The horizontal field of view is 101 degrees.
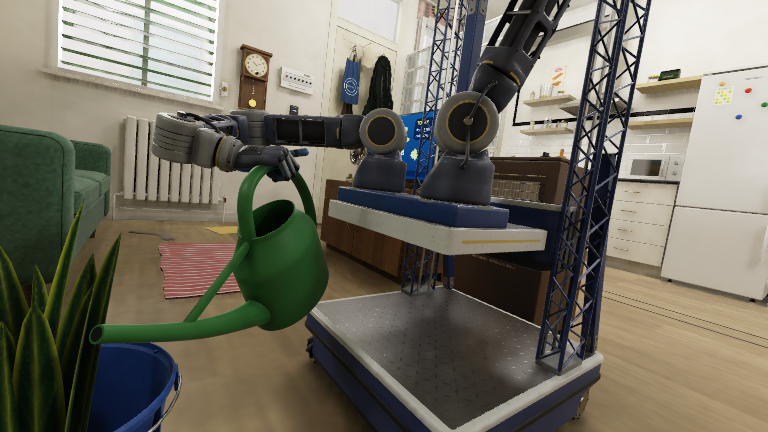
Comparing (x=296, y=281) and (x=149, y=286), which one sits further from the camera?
(x=149, y=286)

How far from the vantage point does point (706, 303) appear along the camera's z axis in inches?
90.16

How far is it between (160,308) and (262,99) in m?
2.558

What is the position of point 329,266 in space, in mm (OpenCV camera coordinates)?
(-349, 323, 2063)

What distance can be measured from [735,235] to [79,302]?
12.457ft

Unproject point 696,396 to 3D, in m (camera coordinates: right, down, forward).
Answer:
(1.023, 0.591, 1.054)

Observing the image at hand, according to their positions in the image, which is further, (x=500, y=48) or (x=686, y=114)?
(x=686, y=114)

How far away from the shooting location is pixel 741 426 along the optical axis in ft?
3.031

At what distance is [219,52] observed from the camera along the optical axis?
2960mm

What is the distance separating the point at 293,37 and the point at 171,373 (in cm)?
359.1

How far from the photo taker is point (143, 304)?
122.8cm

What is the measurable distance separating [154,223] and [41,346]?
9.343ft

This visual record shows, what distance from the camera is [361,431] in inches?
28.93

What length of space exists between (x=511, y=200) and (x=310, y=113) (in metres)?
3.169

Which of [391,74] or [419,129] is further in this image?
[391,74]

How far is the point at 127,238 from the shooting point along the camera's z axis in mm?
2145

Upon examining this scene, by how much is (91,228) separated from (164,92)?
1707 millimetres

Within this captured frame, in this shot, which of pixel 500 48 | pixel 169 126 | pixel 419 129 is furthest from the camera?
pixel 419 129

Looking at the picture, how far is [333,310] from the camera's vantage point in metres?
0.944

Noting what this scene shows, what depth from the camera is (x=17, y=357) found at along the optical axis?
0.347m

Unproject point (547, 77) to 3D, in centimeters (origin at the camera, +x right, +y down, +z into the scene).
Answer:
(224.0, -189.8, 441.3)

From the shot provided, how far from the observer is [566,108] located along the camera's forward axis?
12.439 feet

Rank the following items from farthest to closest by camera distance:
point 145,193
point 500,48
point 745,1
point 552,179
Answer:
1. point 745,1
2. point 145,193
3. point 552,179
4. point 500,48
